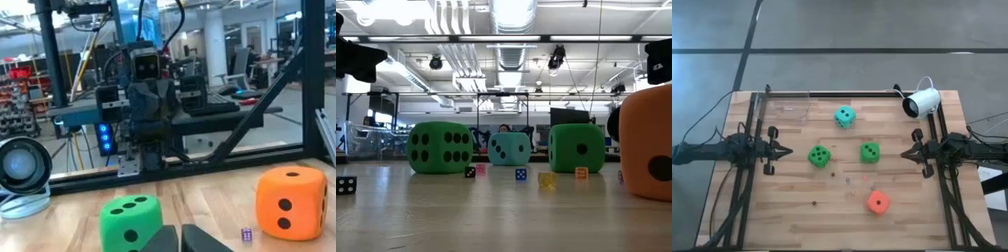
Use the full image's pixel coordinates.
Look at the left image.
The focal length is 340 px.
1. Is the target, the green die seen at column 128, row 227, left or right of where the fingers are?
left
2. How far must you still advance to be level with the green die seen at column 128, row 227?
approximately 11 inches
